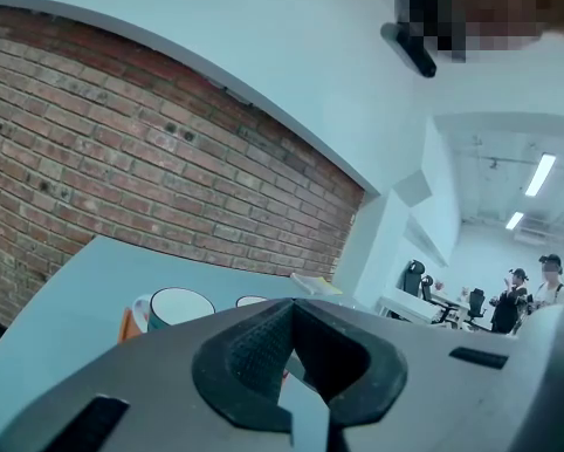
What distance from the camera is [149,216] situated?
21.31 inches

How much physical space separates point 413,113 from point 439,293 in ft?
9.706

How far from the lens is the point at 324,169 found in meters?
0.894

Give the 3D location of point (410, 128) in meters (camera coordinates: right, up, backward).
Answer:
(0.864, 0.654, -0.929)

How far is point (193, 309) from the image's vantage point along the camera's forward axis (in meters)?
0.187

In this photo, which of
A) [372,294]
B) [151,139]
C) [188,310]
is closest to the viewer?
[188,310]

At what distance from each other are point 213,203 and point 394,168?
105.7 centimetres

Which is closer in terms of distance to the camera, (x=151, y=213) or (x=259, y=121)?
(x=151, y=213)

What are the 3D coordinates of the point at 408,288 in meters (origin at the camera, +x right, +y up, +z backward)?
(1.594, -0.815, -1.891)

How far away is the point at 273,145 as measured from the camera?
2.349 ft

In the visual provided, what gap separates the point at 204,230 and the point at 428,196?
144.5cm

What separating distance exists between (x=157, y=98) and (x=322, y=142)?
25.79 inches

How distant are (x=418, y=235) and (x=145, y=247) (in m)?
2.490

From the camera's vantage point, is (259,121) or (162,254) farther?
(259,121)

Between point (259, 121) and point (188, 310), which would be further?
point (259, 121)

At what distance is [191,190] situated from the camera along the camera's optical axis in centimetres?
59.9

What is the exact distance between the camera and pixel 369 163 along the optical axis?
872mm

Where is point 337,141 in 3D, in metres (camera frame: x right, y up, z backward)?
(0.250, 0.382, -0.724)

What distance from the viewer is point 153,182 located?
0.525 meters

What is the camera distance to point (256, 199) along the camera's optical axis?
2.433 feet

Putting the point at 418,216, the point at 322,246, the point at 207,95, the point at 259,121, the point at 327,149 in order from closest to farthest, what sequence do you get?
the point at 207,95 → the point at 259,121 → the point at 327,149 → the point at 322,246 → the point at 418,216

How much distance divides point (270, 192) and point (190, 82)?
0.542m

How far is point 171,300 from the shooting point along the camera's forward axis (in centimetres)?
18.1
